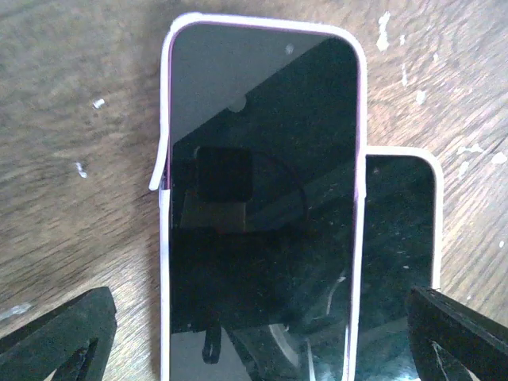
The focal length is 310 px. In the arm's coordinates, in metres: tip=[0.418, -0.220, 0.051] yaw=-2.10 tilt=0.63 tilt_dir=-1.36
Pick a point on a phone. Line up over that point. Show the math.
Phone: pixel (258, 176)
Where the gripper would land: (226, 283)
Offset right in the image ≈ 0.011 m
Offset up in the image ≈ 0.040 m
Image right, in the arm's axes = (cos(yaw), sin(yaw)) = (cos(-2.10), sin(-2.10)) = (-0.505, -0.863)
Image up, in the arm's axes = (-sin(yaw), cos(yaw)) = (0.863, -0.505)
Move = offset right × image right + offset up × image up = 0.011 × (-0.505, -0.863) + 0.040 × (0.863, -0.505) = (0.029, -0.030) m
Goal = tip + move = (0.418, -0.220) + (0.029, -0.030) = (0.447, -0.250) m
Length of the move = √(0.029² + (-0.030)²) = 0.042 m
Lined up to begin with (within 0.02 m)? 0.042 ≥ 0.02, so no
